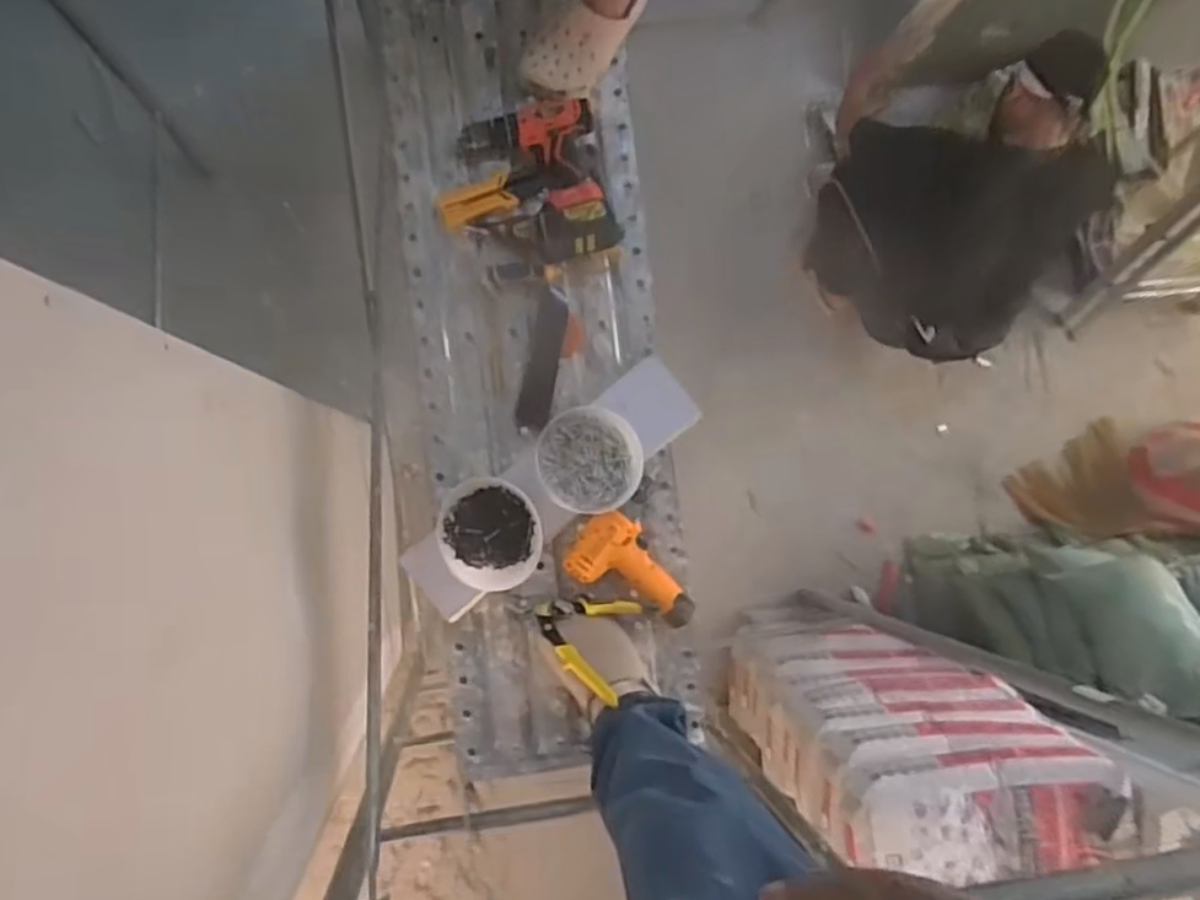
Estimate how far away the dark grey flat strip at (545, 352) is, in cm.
120.6
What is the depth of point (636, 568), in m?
1.157
